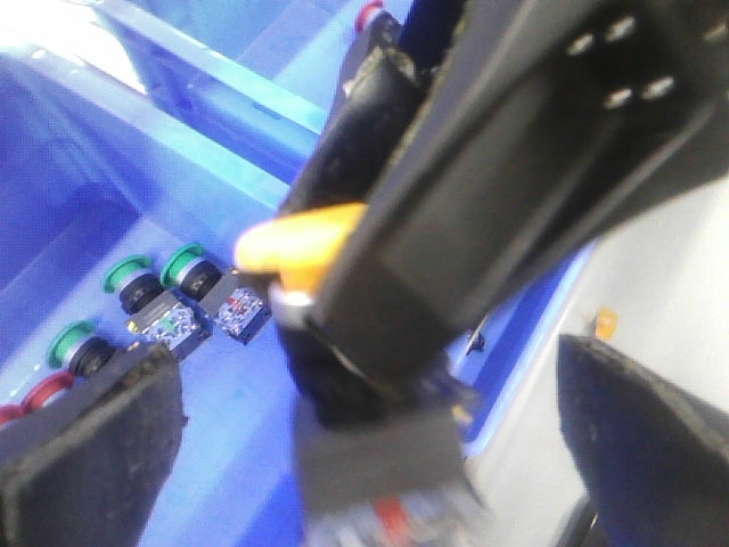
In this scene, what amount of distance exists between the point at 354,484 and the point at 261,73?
462 millimetres

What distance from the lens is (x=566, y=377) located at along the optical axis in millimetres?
107

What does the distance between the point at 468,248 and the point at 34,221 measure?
41.5cm

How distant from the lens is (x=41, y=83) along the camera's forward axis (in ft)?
1.065

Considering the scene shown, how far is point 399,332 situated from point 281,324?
0.031 m

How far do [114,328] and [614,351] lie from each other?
1.253 feet

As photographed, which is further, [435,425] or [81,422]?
[435,425]

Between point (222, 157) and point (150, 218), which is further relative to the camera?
point (150, 218)

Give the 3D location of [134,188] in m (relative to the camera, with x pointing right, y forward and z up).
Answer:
(-0.161, 0.392, 0.042)

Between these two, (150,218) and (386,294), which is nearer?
(386,294)

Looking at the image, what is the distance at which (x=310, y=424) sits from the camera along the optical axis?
0.392 feet

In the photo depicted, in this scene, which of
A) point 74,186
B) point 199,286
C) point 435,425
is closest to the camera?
point 435,425

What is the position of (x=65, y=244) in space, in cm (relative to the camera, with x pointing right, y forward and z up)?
(-23.3, 43.7, 0.3)

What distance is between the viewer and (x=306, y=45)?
1.752 ft

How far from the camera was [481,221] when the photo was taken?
3.49 inches

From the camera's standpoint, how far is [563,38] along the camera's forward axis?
0.083m

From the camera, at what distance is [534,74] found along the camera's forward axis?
0.084 meters

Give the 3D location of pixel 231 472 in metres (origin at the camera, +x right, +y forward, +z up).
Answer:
(-0.088, 0.368, -0.147)

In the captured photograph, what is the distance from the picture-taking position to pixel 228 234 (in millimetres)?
350

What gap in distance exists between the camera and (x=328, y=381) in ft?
0.385

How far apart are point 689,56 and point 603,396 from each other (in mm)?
56

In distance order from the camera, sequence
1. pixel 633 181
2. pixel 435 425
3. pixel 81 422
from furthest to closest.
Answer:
pixel 435 425, pixel 633 181, pixel 81 422

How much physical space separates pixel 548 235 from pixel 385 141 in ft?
0.167
